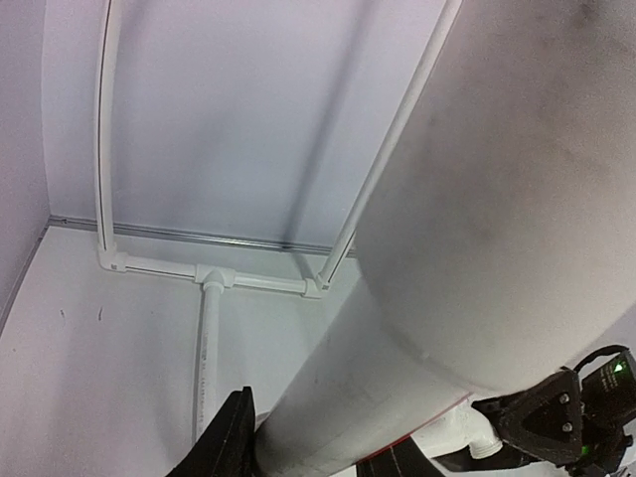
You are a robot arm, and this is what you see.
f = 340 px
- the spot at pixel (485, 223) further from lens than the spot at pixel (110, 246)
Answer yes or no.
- No
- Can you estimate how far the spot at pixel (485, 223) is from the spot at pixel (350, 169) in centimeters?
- About 62.0 cm
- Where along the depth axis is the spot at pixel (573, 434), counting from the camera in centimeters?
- About 14.5 cm
